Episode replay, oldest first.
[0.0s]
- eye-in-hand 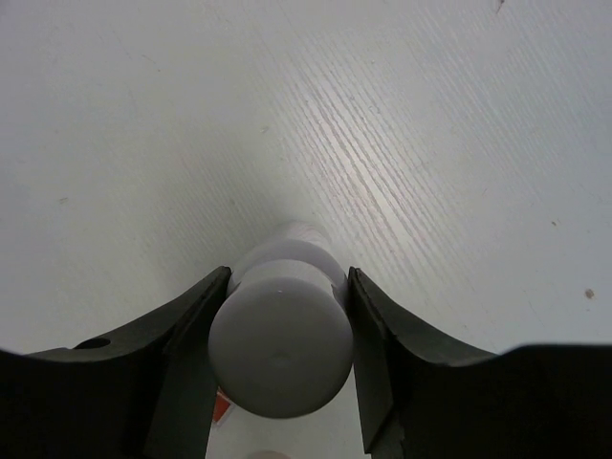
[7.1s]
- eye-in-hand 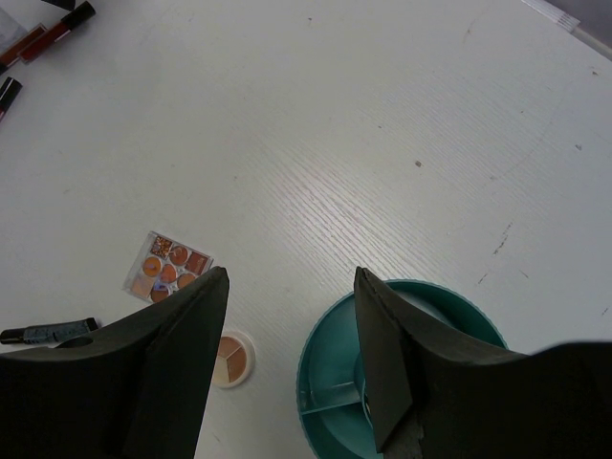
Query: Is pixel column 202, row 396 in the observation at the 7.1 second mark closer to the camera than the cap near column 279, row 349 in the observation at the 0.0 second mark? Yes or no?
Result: No.
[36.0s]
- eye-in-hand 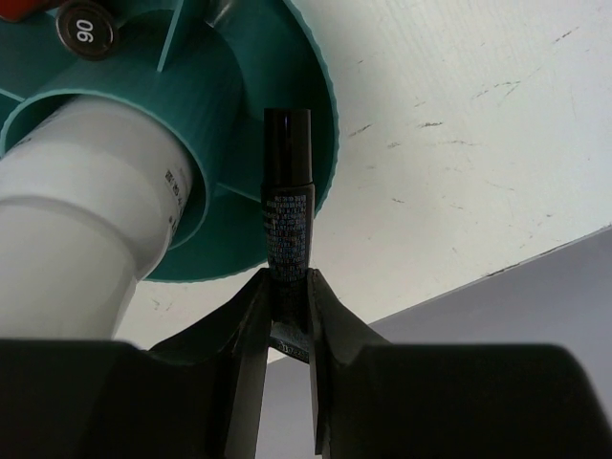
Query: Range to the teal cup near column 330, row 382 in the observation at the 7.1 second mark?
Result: 32.7 cm.
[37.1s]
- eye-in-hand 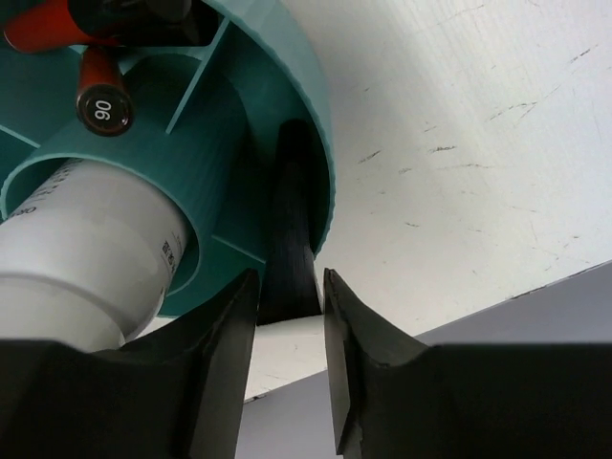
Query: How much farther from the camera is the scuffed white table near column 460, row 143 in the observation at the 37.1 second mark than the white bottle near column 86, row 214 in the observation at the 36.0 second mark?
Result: 14.5 cm.
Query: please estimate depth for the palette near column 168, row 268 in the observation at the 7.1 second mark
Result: 37.4 cm.
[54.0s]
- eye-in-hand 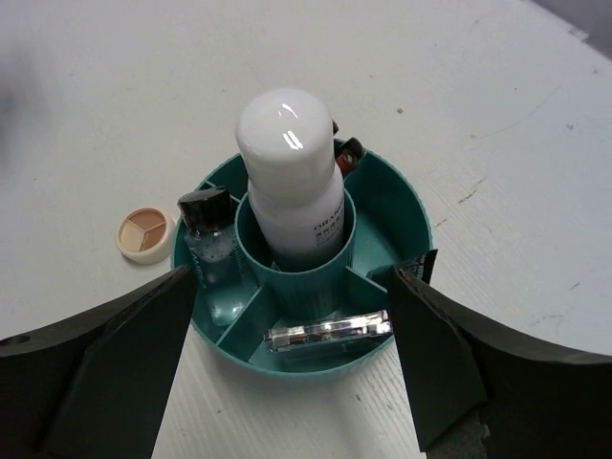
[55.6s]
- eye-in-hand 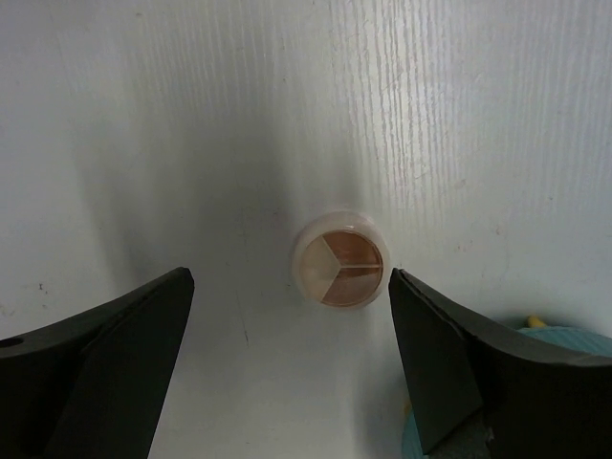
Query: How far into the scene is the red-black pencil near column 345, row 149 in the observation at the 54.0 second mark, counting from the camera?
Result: 22.8 cm.
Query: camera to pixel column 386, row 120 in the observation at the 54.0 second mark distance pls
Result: 36.8 cm.
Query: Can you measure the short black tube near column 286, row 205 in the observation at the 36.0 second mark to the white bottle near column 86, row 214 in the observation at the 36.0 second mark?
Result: 5.9 cm.
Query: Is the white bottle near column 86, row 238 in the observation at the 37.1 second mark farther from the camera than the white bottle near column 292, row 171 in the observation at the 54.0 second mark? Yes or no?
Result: No.
